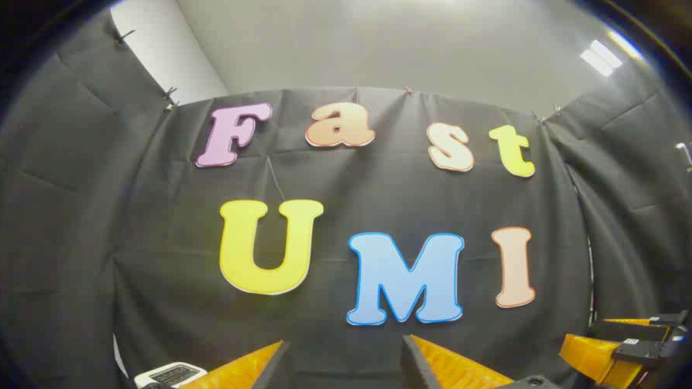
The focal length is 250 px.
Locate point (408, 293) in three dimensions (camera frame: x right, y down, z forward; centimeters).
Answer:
(19.3, 33.3, 66.6)

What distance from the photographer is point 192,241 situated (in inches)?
27.96

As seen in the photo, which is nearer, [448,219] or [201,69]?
[448,219]

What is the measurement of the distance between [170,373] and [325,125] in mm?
1104

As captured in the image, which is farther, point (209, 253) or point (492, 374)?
point (209, 253)

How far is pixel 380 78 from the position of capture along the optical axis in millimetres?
2204

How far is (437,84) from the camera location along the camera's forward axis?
7.006 feet

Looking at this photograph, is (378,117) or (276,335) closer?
(276,335)

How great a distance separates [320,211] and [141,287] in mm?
744

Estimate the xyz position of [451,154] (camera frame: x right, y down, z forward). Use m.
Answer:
(0.405, -0.189, 0.890)

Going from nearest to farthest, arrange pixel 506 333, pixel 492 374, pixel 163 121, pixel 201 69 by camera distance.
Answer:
pixel 492 374, pixel 506 333, pixel 163 121, pixel 201 69

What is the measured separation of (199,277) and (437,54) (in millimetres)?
2500

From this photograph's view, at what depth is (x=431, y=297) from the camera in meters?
0.66

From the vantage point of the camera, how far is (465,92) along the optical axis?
7.020 ft

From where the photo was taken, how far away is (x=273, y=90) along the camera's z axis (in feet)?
3.39

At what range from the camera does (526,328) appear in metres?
0.59

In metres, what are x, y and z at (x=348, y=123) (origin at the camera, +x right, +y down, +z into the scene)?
(0.011, -0.321, 0.941)

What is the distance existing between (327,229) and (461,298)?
19.89 inches

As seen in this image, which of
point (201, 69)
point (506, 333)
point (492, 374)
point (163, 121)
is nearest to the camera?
point (492, 374)

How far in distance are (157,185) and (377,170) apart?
864mm

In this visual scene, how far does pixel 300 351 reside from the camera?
1.920ft

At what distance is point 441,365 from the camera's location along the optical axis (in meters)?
0.09

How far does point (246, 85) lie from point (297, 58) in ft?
2.27
